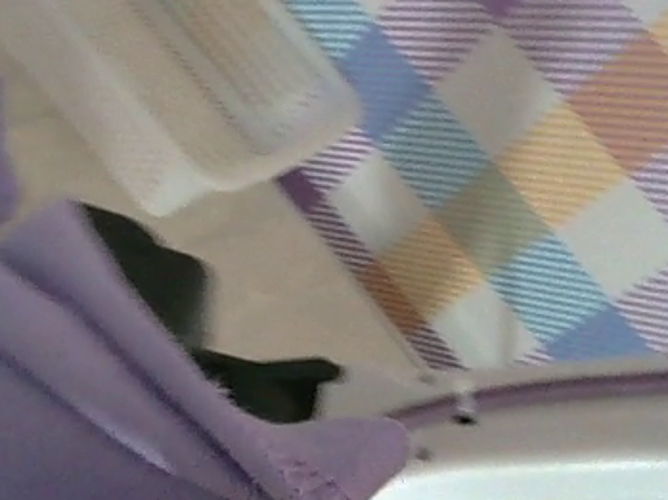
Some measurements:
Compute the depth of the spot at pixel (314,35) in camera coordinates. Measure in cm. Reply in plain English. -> Its depth is about 76.2 centimeters.
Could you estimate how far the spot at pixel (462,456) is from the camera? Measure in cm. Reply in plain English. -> 26.6 centimeters.
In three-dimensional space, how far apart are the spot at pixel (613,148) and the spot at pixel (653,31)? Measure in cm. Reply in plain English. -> Best guess: 10.1 centimeters.
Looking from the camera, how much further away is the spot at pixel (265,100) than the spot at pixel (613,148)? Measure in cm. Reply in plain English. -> 11.9 centimeters.
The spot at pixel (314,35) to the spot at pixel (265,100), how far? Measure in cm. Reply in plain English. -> About 8.2 centimeters, straight-line.
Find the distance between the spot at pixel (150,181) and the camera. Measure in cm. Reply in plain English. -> About 59.3 centimeters from the camera.
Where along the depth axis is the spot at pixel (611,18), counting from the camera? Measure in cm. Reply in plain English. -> 61.9 centimeters.
